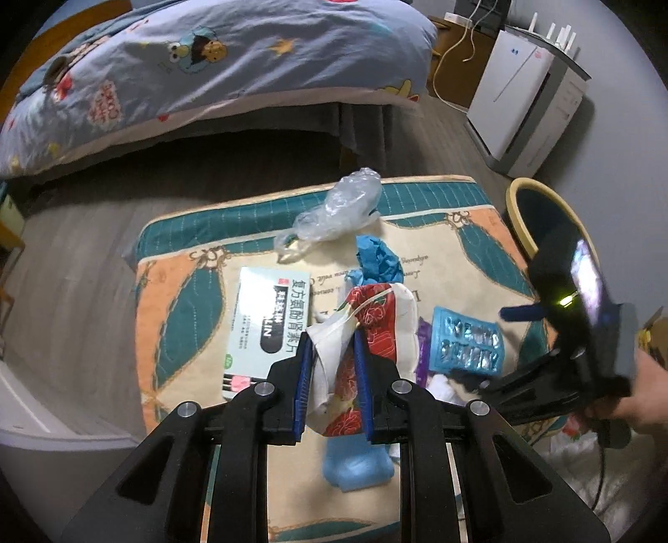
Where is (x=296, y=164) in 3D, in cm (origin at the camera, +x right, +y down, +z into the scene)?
(-10.9, -31.9, 68.1)

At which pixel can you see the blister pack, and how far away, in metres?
(465, 344), 0.233 metres

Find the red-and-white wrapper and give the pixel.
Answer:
(367,329)

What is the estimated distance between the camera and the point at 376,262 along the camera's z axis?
0.240m

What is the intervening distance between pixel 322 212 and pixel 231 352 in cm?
16.1

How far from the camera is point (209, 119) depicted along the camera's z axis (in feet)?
1.562

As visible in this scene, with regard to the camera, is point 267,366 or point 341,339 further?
point 267,366

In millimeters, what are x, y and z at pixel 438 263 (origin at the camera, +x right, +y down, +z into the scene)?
(124, -15, 289)

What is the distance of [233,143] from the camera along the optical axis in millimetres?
715

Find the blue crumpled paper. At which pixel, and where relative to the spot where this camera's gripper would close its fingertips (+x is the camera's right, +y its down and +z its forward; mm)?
(378, 261), offset (42, -48, 112)

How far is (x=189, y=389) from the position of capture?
0.652 feet

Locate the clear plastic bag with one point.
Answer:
[338,209]

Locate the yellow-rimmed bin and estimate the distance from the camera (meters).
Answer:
(526, 209), 0.408 meters

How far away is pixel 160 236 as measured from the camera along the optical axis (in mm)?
267

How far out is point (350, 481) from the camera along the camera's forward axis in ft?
0.504

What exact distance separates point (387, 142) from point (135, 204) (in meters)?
0.742

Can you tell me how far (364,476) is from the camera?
0.502 ft

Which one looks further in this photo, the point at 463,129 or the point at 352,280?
the point at 463,129

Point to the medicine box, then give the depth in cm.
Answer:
[267, 329], 21.8 cm

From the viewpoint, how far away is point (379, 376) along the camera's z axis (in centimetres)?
8.4

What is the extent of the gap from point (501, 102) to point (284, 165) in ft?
2.791

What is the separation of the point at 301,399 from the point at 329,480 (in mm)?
157

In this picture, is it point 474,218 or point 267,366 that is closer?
point 267,366
